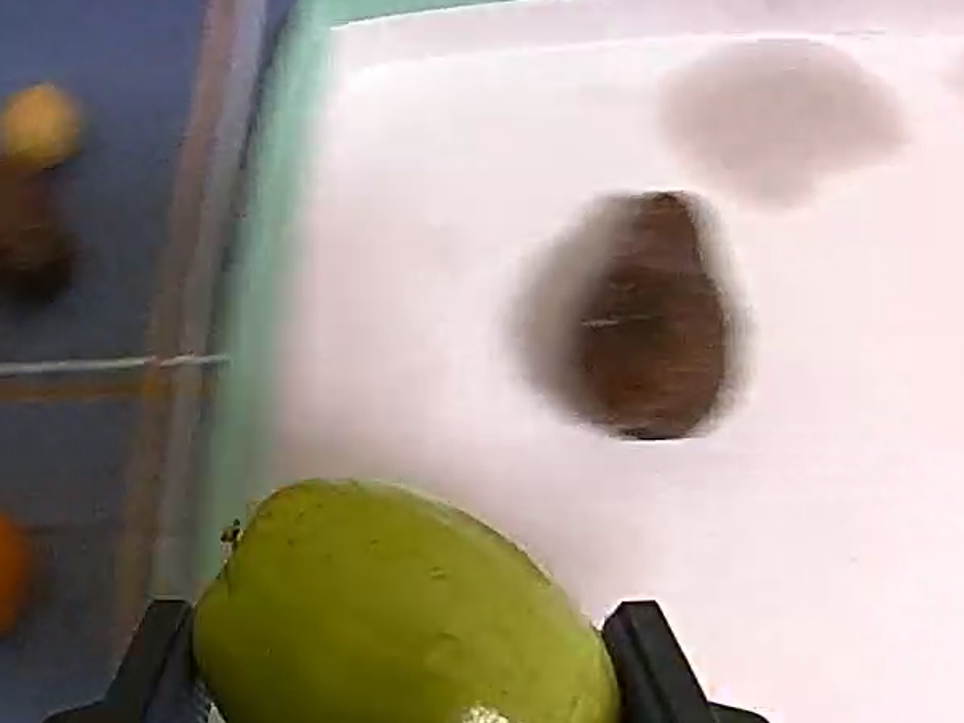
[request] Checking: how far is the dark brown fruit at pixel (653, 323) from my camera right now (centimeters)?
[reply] around 17.0 cm
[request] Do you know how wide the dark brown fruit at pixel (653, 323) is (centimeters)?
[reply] around 2.8 cm
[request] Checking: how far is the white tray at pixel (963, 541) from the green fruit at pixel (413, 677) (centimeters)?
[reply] around 13.1 cm
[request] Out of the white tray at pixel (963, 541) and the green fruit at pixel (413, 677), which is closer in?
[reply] the green fruit
